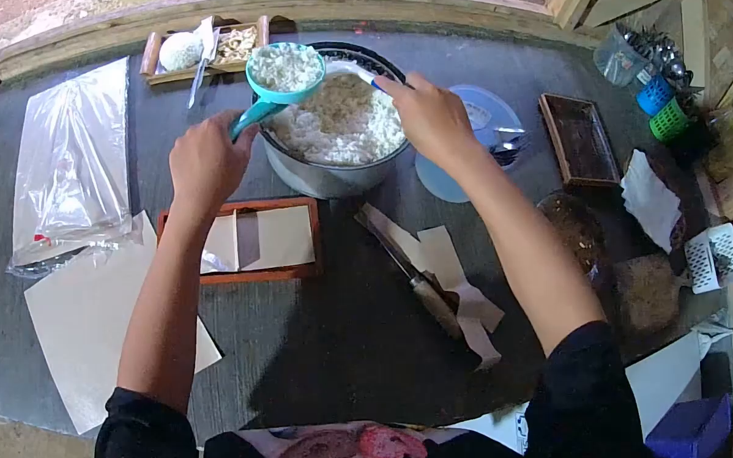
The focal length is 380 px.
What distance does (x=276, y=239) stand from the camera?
542mm

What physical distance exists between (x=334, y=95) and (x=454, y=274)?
1.094 ft

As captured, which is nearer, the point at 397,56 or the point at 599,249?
the point at 599,249

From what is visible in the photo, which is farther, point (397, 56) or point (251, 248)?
point (397, 56)

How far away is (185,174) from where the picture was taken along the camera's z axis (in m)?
0.35

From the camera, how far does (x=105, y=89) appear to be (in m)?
0.58

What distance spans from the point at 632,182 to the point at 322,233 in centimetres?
68.5

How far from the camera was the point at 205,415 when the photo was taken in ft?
1.47

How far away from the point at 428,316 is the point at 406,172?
241mm

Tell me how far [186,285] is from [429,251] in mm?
366

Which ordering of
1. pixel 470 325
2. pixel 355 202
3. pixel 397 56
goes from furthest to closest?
pixel 397 56, pixel 355 202, pixel 470 325

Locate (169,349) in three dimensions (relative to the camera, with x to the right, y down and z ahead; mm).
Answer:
(-182, 115, 305)

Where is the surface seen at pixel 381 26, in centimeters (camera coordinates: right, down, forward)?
(4.3, -44.8, 75.2)

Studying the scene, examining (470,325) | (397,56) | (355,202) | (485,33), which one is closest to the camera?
(470,325)

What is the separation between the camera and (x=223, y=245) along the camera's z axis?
1.725 ft

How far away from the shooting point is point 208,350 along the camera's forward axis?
47.7cm

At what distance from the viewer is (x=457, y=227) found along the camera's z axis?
0.60m

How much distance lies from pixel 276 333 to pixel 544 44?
0.91 metres

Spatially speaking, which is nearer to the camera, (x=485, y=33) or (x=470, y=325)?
(x=470, y=325)

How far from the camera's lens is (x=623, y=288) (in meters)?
0.59

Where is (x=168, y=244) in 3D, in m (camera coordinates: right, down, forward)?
(-0.189, 0.016, 0.326)

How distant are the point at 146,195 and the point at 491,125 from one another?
0.58 m

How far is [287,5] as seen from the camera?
0.68 meters
